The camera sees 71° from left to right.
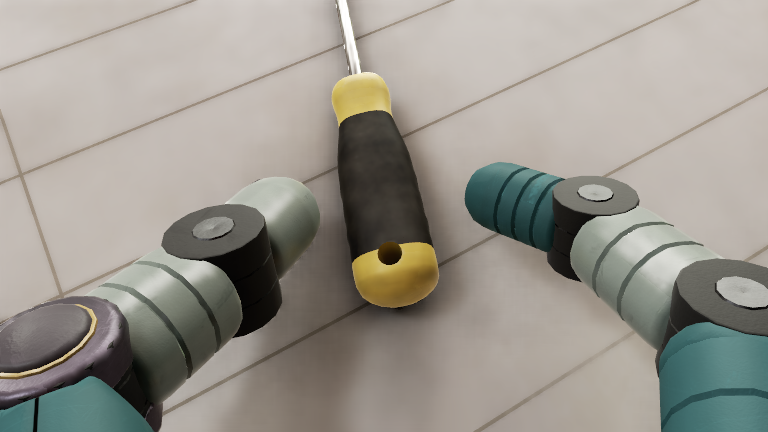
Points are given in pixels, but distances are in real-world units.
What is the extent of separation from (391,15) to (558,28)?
88mm

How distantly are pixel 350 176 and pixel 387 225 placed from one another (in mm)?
27

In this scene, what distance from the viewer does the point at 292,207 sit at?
0.606ft

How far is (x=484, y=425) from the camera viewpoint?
0.665ft

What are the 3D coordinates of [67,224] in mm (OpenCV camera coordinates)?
(-133, 4, 229)

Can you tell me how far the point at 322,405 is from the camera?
20.3 centimetres

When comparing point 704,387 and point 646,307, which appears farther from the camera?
point 646,307

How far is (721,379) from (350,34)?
213 millimetres

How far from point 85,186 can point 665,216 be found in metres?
0.256

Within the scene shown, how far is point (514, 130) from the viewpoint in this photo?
257 mm

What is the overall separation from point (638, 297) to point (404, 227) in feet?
0.278

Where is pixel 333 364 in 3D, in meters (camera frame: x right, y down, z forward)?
(-0.019, 0.057, 0.209)

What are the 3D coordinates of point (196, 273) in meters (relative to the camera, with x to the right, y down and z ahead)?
(-0.052, 0.016, 0.149)

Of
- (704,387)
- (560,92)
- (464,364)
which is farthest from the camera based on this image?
(560,92)

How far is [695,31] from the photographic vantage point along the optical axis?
0.288m

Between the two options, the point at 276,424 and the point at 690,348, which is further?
the point at 276,424

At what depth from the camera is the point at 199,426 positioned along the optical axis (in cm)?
19.8

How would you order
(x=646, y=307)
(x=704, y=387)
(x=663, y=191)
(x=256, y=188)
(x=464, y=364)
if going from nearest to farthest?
(x=704, y=387) → (x=646, y=307) → (x=256, y=188) → (x=464, y=364) → (x=663, y=191)

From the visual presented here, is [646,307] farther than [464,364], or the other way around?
[464,364]

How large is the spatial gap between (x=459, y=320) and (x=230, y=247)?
102 mm

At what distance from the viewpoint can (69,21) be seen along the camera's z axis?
27.5cm

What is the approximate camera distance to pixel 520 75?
0.890 feet

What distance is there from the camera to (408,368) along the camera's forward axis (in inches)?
8.26
